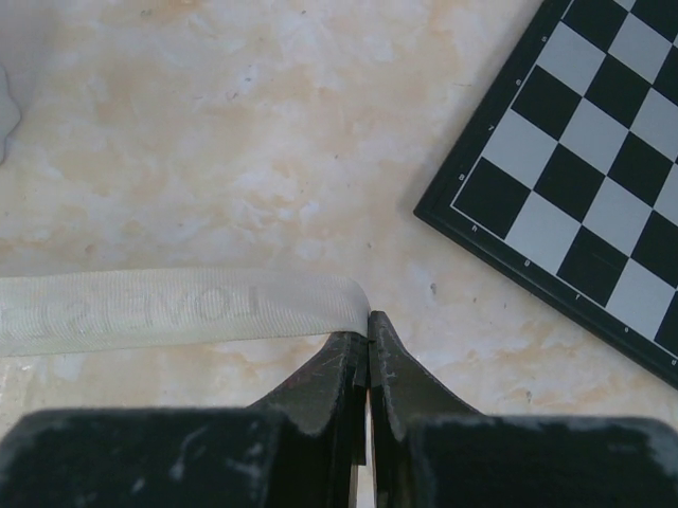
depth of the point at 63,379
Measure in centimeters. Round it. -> It's about 23 cm away.
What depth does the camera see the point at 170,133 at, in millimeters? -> Depth: 256 mm.
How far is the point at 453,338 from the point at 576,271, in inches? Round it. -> About 3 in apart.
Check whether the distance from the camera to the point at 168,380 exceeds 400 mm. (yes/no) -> no
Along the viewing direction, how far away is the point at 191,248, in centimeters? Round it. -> Somewhere near 25 cm.
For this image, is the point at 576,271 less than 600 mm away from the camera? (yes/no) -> yes
